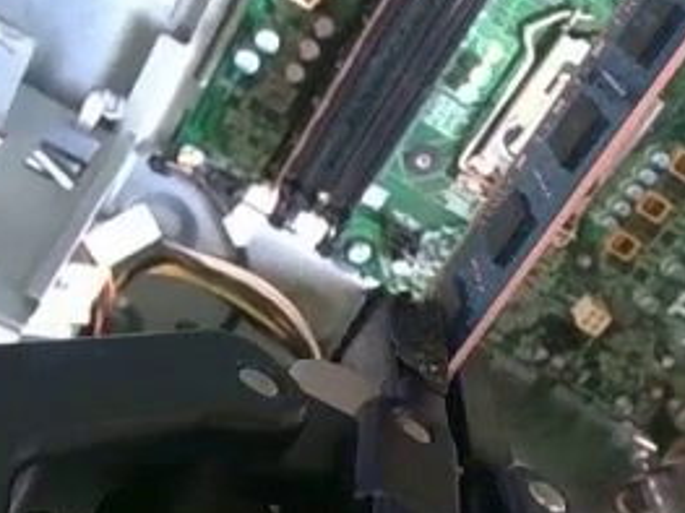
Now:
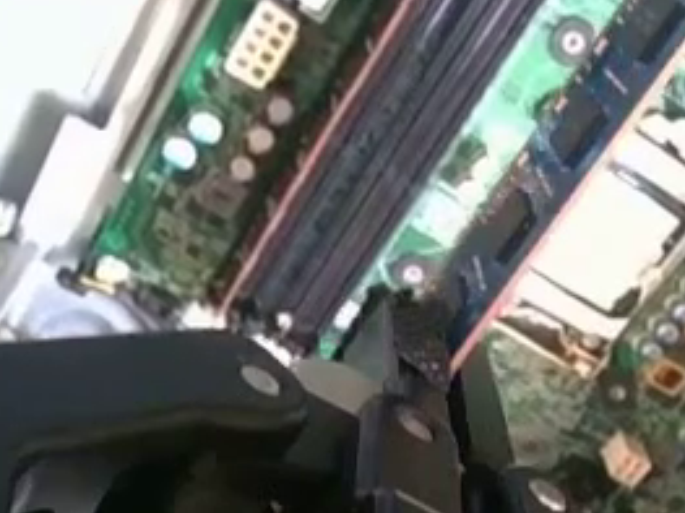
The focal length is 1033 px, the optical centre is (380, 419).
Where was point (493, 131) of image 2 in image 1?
[485, 46]
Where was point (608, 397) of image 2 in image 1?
[576, 264]
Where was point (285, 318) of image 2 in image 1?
[324, 196]
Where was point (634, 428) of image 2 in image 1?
[598, 291]
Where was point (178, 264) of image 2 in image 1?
[241, 152]
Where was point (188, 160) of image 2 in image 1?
[253, 66]
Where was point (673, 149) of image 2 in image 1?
hidden
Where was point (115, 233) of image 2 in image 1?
[194, 126]
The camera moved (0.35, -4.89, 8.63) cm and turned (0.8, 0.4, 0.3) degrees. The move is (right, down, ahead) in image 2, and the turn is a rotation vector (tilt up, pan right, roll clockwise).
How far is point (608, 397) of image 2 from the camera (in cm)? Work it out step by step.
In image 1: (576, 264)
Lens distortion: small
Corrected for the turn = (576, 264) rotated by (-0.8, -0.4, -0.3) degrees = (567, 278)
Shift in y = 278 - 397 = -119 px
Pixels from centre = 278 - 419 = -141 px
Depth = (focal length * move down - pixels from centre * move ahead) / shift = (1033 * (-4.89) - (-141) * 8.63) / (-119) = (-5051.37 - (-1216.83)) / (-119) = -3834.54 / (-119) = 32.2 cm
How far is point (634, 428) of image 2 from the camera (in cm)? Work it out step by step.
In image 1: (598, 291)
Lens distortion: small
Corrected for the turn = (598, 291) rotated by (-0.8, -0.4, -0.3) degrees = (589, 305)
Shift in y = 305 - 428 = -123 px
Pixels from centre = 305 - 419 = -114 px
Depth = (focal length * move down - pixels from centre * move ahead) / shift = (1033 * (-4.89) - (-114) * 8.63) / (-123) = (-5051.37 - (-983.82)) / (-123) = -4067.55 / (-123) = 33.1 cm
